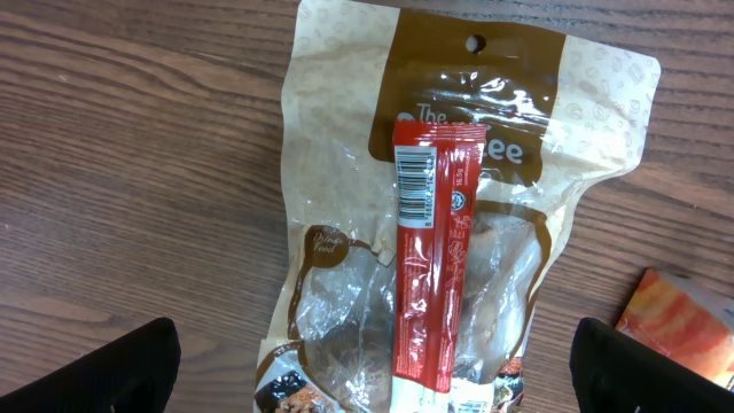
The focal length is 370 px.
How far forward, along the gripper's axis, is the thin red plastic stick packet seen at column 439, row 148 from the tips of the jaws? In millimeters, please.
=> ~64 millimeters
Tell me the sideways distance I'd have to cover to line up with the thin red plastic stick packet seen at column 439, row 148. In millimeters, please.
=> 27 millimeters right
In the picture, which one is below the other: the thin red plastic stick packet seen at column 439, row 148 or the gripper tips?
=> the gripper tips
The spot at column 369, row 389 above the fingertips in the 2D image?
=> no
